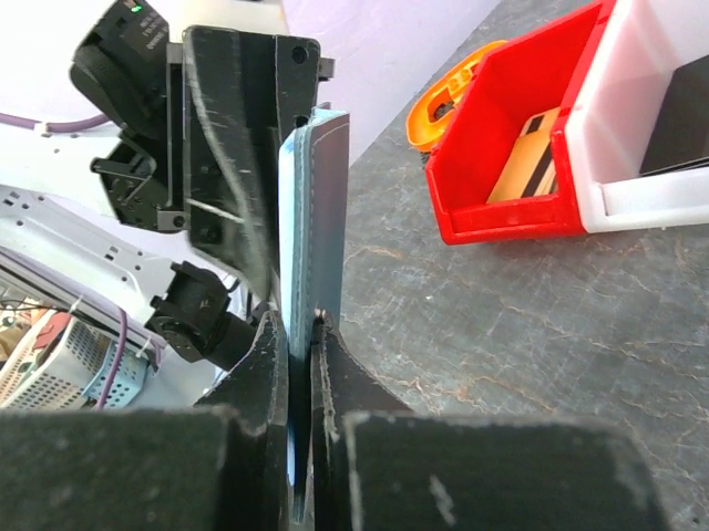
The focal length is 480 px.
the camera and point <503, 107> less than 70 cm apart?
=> yes
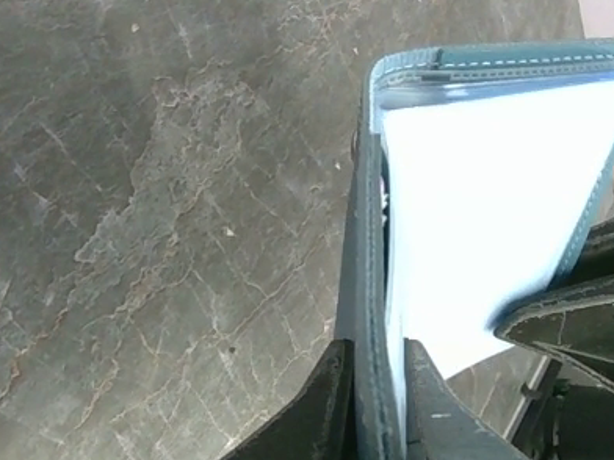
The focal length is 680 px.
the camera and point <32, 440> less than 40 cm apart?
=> yes
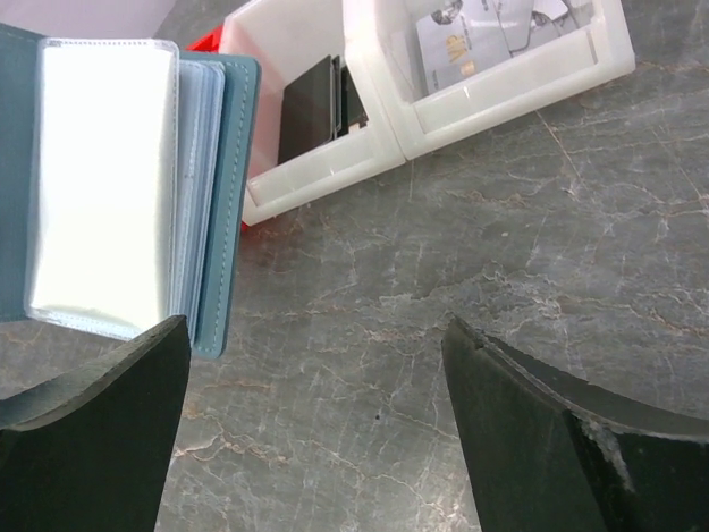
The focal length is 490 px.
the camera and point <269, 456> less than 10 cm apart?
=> no
